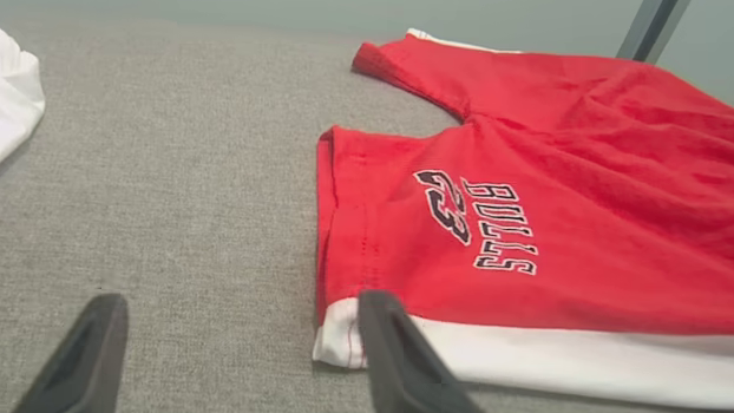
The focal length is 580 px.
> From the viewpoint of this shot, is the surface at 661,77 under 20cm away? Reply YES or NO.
NO.
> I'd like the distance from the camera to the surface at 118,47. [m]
Around 0.378m.
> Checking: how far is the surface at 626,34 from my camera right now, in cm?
Roughly 90.3cm from the viewpoint.
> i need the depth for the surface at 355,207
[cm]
About 24.0cm from the camera.
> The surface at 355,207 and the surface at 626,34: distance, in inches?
31.0in
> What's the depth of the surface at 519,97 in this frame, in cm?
It's 39.3cm away.
